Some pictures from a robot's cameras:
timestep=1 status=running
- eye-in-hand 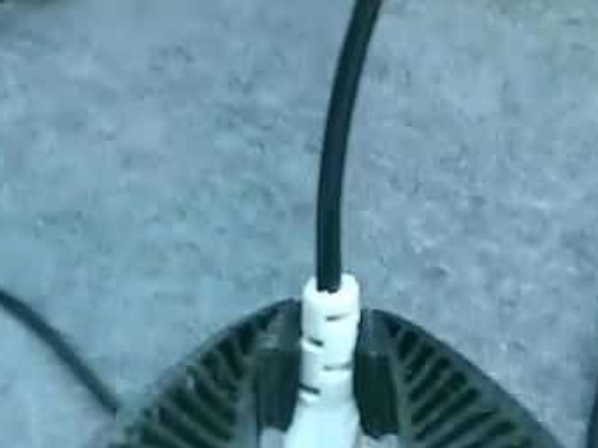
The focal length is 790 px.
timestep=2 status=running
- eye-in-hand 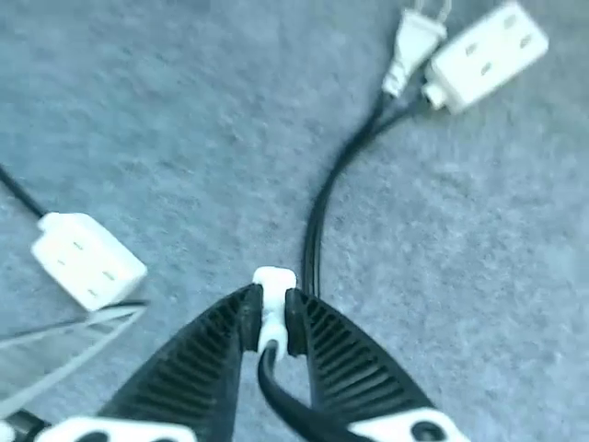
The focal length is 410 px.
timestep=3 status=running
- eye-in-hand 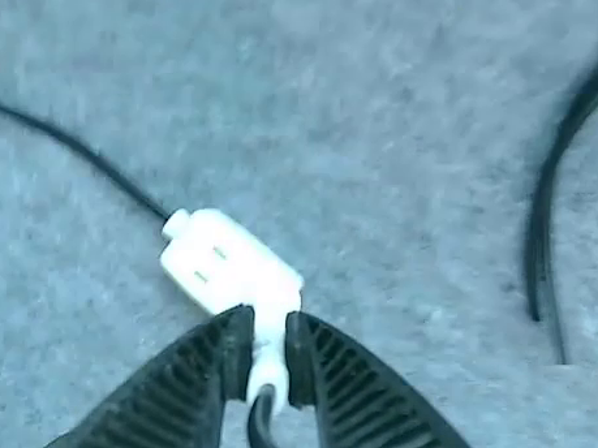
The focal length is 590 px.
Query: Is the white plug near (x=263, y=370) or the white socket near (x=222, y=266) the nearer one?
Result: The white plug.
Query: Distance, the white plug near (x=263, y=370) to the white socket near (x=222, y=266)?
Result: 10.3 cm.
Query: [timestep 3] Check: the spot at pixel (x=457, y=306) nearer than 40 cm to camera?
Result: Yes.
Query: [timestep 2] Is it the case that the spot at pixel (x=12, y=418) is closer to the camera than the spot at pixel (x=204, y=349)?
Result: No.
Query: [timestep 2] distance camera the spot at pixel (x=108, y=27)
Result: 22.1 cm.
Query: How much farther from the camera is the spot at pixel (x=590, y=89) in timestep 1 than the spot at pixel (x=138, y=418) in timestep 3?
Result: 14.1 cm.
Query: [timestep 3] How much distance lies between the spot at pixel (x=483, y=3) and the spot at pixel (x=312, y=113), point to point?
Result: 7.4 cm.
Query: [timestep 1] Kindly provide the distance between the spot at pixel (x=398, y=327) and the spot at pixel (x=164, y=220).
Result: 16.2 cm.
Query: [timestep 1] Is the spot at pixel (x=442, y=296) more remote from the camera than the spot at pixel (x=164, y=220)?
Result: No.
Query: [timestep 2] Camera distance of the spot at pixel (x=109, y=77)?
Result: 22.2 cm.
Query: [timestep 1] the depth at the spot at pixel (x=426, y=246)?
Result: 24.1 cm.
